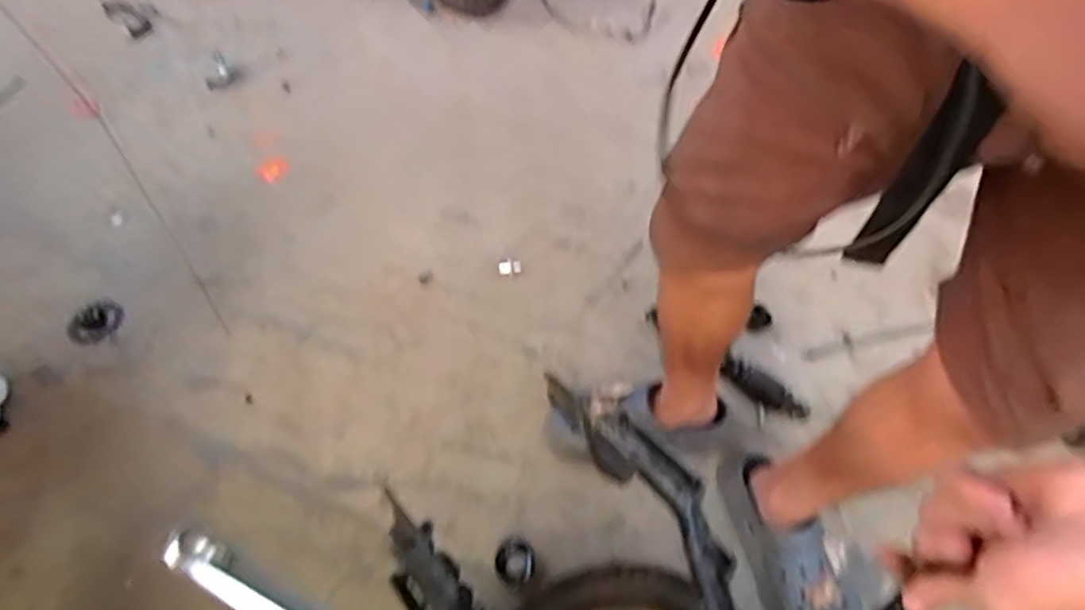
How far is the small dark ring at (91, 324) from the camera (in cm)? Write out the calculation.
Endpoints: (66, 334), (123, 310)
Physical size ≈ 10.7 cm
Size in pixels = √((123 − 66)² + (334 − 310)²) = 62 px
Focal length ≈ 630 px
Depth = focal length × physical size ÷ size in pixels = 630 × 10.7 ÷ 62 = 108.7 cm
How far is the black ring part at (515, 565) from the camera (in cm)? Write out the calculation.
Endpoints: (515, 536), (515, 588)
Physical size ≈ 6.8 cm
Size in pixels = 588 − 536 = 52 px
Depth = focal length × physical size ÷ size in pixels = 630 × 6.8 ÷ 52 = 82.4 cm
